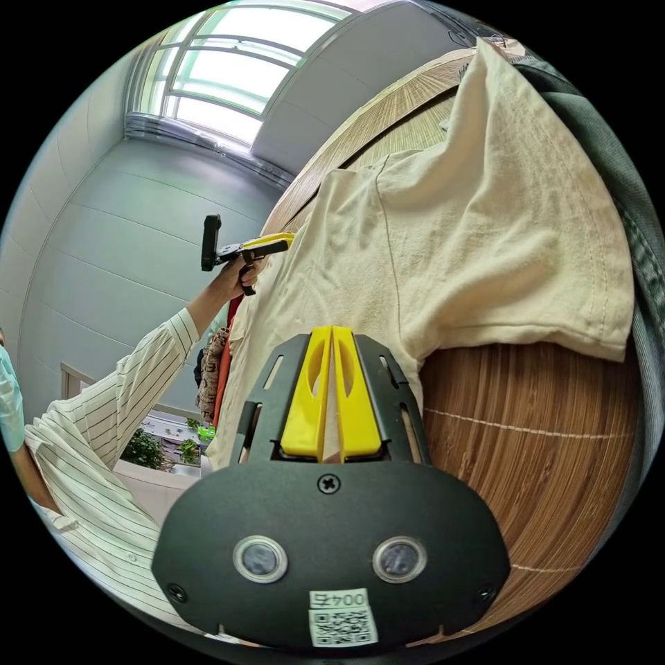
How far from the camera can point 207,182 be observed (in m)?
1.47

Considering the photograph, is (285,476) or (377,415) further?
(377,415)

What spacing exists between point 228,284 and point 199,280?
1.61 meters

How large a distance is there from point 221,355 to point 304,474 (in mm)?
707

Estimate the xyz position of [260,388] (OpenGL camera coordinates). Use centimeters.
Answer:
(-3.2, -2.2, -7.9)

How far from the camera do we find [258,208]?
6.111ft

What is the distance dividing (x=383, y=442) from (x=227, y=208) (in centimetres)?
244.4

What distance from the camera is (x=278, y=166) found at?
1683 millimetres

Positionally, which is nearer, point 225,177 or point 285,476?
point 285,476

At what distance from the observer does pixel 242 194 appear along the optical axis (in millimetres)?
1730

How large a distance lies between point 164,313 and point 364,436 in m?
1.99

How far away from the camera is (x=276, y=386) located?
0.08m

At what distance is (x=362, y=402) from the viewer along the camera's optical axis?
0.07 meters

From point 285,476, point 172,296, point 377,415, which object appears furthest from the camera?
point 172,296

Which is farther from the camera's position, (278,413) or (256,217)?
(256,217)

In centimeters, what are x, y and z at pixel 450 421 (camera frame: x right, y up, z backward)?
(6.3, -4.5, -8.7)

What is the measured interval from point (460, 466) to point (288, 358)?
0.11 m

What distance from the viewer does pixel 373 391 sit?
0.256 feet

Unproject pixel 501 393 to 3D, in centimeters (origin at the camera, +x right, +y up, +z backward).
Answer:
(8.1, -2.7, -7.0)

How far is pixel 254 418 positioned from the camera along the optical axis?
0.07 meters

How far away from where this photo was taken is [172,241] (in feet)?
4.37

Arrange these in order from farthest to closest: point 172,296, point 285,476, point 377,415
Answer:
point 172,296, point 377,415, point 285,476

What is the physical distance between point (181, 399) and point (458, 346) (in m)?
2.01
